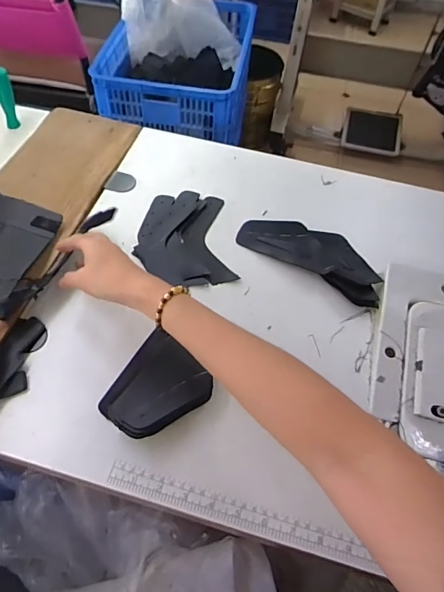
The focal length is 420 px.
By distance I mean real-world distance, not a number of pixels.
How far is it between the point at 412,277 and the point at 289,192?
0.230m

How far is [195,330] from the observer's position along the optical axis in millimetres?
371

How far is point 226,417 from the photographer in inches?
17.71

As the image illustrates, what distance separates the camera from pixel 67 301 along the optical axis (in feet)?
1.663

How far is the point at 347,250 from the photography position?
1.932 ft

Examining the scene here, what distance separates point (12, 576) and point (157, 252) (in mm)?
480

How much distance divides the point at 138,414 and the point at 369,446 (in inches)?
8.46

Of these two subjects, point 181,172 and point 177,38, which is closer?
point 181,172

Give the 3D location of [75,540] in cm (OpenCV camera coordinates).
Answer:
(-18.7, 31.1, 52.7)

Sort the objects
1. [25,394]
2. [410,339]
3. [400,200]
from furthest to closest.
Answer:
[400,200] → [410,339] → [25,394]

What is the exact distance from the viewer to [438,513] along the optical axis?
253mm

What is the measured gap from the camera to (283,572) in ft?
1.813

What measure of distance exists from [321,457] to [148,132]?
0.618 m

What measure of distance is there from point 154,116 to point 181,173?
76.4 cm

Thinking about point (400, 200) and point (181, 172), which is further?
point (400, 200)

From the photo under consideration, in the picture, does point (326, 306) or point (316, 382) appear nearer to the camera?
point (316, 382)

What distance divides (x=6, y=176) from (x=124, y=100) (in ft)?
2.633

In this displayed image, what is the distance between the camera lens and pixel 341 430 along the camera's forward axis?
11.87 inches

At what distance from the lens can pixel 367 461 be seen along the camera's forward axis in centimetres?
28.6

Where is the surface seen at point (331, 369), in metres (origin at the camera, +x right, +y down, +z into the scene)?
(0.127, 0.086, 0.492)

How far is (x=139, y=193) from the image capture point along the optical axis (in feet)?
2.100

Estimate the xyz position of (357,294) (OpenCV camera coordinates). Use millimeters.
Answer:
(172, -3, 537)

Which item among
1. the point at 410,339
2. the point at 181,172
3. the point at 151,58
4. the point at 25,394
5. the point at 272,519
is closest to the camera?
the point at 272,519
